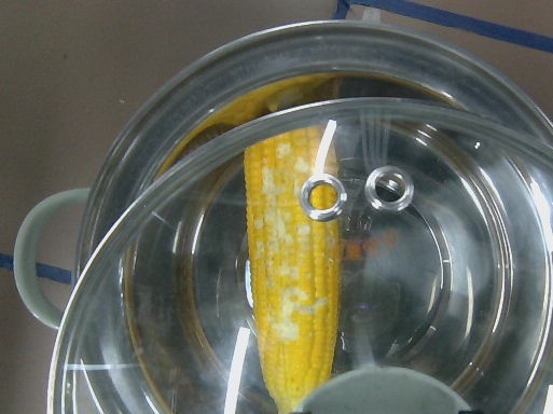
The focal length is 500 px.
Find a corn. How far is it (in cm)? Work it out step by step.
Position in the image: (293, 248)
Opposite edges: (251, 276), (338, 269)
Apparent size = sqrt((338 - 251)^2 + (276 - 269)^2) = 87 px
True size ≈ 4.6 cm
Depth = focal length * true size / apparent size = 500 * 4.6 / 87 = 26.4 cm
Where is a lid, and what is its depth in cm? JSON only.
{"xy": [336, 237], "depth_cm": 26.7}
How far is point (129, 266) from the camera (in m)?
0.215
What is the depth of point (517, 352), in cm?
26.6
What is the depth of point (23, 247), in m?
0.239
